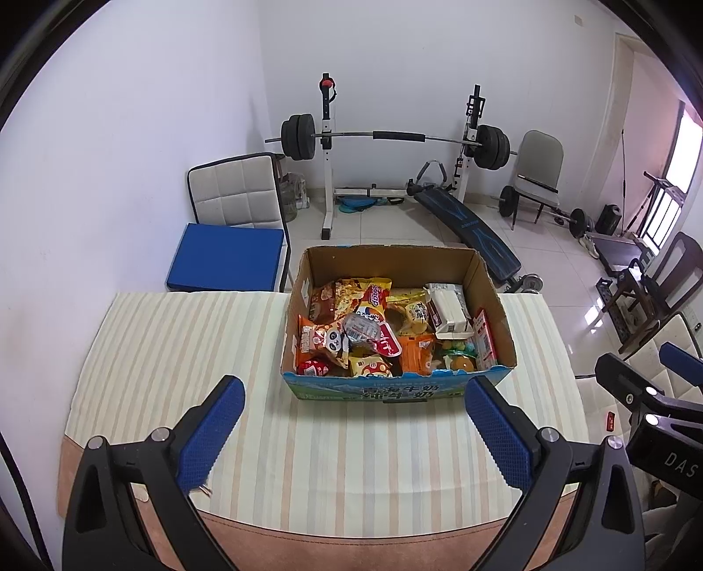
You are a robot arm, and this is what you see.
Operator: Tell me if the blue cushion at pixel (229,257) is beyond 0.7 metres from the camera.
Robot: Yes
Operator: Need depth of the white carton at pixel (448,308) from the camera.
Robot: That's 43.6 centimetres.
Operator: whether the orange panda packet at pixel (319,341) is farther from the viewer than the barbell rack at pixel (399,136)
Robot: No
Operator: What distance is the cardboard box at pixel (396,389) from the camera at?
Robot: Roughly 35.8 centimetres from the viewpoint.
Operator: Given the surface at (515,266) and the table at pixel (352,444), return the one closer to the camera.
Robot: The table at pixel (352,444), it seems.
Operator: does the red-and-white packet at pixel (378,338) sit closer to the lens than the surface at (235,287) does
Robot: Yes
